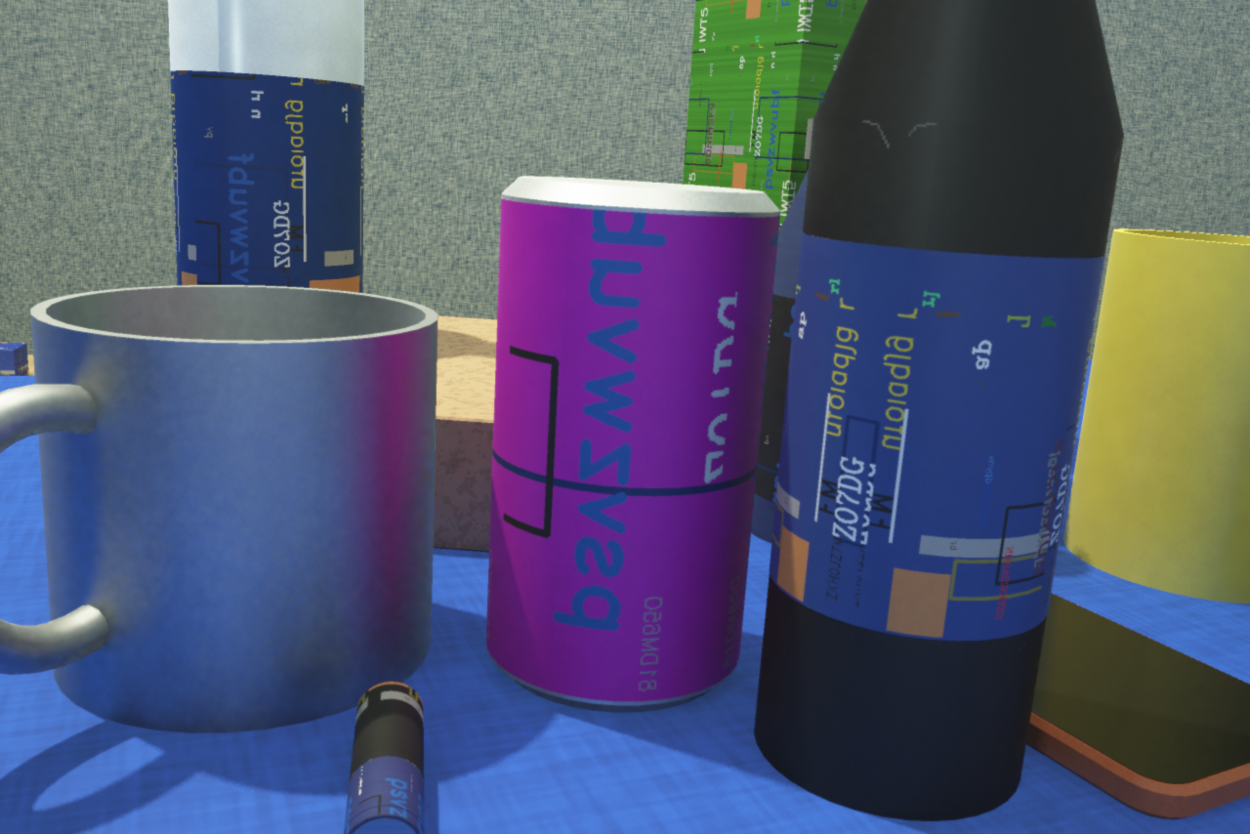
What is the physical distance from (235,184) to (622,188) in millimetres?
250

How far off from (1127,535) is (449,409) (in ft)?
0.753

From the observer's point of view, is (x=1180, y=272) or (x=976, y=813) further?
(x=1180, y=272)

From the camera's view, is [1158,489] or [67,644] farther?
[1158,489]

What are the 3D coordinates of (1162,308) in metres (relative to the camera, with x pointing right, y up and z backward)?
(0.172, 0.035, -0.352)

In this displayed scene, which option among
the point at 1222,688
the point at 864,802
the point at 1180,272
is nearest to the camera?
the point at 864,802

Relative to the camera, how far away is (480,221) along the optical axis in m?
3.265

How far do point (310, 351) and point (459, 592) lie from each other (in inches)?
4.63

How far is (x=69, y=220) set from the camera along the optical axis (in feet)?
10.693

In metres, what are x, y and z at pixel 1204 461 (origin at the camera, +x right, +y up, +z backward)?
(0.184, -0.014, -0.349)

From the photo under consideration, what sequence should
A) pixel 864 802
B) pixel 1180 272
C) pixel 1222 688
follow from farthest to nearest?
pixel 1180 272 → pixel 1222 688 → pixel 864 802

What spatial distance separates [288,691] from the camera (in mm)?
244

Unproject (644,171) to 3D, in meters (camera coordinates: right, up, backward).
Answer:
(0.056, 0.722, -3.233)

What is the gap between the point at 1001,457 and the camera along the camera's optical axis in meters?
0.208

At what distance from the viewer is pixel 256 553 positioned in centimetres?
23.4

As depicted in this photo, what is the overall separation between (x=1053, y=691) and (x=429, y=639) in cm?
15.6

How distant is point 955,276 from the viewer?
0.655 ft

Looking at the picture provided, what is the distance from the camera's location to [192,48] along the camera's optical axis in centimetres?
42.0

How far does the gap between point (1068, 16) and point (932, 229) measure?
45 mm

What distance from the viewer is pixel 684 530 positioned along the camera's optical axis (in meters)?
0.249

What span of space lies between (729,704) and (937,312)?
11.6 cm

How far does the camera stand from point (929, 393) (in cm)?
20.5
